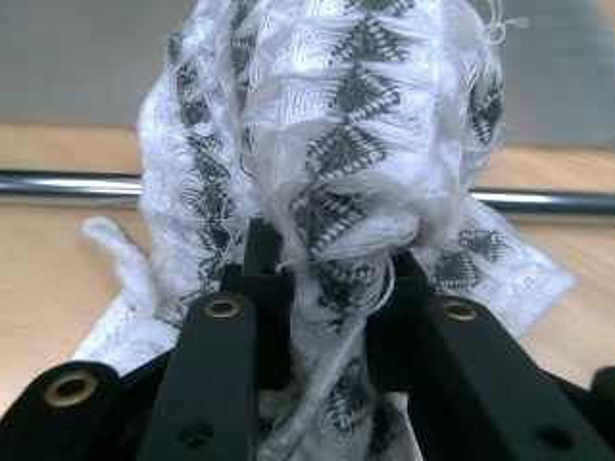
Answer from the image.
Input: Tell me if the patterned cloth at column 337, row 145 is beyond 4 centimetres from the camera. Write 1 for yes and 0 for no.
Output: 1
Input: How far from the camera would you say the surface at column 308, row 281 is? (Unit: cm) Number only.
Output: 7.5
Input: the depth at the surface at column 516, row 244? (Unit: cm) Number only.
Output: 10.3
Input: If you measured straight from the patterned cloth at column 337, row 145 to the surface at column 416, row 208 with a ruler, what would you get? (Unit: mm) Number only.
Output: 17
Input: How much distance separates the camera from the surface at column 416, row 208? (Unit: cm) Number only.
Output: 7.1
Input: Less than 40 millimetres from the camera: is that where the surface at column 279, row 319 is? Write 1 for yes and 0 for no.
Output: 0
